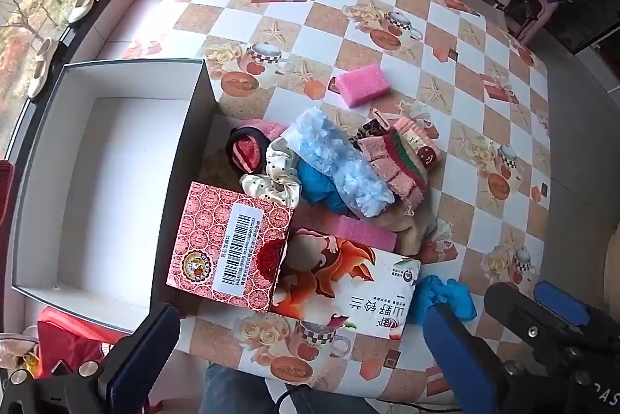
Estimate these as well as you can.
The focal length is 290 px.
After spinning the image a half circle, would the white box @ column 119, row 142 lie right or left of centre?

right

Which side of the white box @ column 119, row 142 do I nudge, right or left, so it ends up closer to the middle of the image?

left

